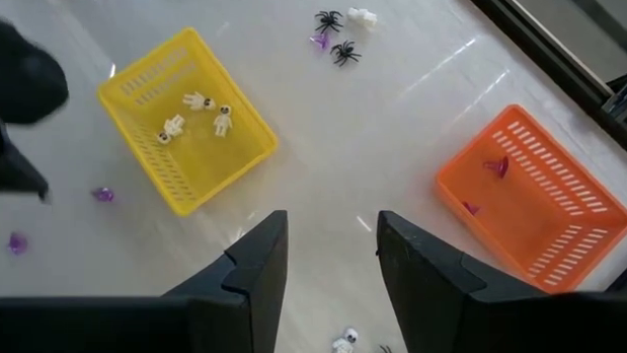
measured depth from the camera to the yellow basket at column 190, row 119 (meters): 0.36
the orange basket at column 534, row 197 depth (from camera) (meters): 0.35
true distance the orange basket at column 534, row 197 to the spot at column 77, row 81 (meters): 0.52
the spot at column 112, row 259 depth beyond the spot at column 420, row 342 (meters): 0.26
